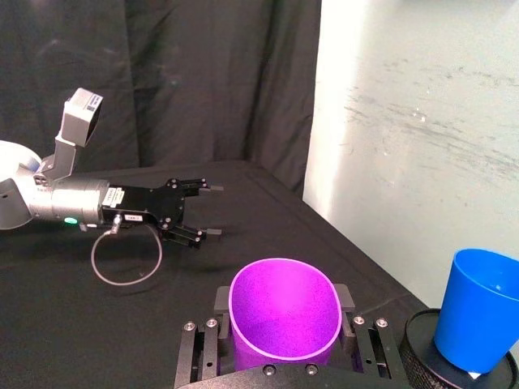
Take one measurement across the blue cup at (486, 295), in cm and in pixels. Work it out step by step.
Actual span ≈ 9.6 cm
Edges: (467, 371), (497, 253)
Apparent span = √((497 - 467)² + (371 - 253)²) = 122 px
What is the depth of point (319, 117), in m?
1.10
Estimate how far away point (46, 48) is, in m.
0.63
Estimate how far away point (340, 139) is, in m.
1.02
